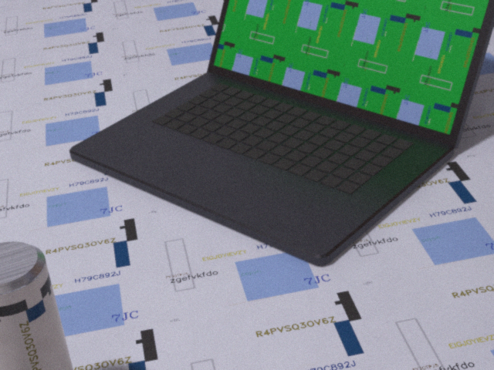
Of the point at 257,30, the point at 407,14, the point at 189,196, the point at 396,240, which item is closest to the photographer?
the point at 396,240

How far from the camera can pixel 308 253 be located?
2.416 feet

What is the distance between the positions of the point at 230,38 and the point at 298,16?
3.85 inches

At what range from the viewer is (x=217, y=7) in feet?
4.166

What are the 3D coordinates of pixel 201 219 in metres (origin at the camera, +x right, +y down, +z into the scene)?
(-0.042, 0.032, 0.811)

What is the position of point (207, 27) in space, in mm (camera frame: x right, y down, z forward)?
(-55, -219, 1208)

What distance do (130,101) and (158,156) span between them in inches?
6.39

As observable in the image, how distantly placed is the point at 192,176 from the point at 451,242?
0.849 feet

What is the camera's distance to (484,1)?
2.776 feet

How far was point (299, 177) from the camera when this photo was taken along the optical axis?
83.7 cm

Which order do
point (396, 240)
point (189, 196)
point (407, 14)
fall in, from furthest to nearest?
1. point (407, 14)
2. point (189, 196)
3. point (396, 240)

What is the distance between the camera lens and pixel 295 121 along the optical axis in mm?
931

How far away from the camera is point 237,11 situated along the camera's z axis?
102.9cm

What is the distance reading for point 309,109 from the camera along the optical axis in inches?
37.50

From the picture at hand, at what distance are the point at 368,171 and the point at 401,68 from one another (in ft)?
0.434

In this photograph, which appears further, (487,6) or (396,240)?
(487,6)

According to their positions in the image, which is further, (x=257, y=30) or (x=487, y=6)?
(x=257, y=30)

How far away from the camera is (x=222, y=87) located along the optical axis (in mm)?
1014

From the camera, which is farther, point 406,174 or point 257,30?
point 257,30

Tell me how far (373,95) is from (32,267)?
483mm

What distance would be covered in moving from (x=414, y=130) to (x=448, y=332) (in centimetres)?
28.7

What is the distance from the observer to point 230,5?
1035 mm

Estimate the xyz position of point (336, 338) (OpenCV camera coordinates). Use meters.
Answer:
(0.068, 0.117, 0.662)
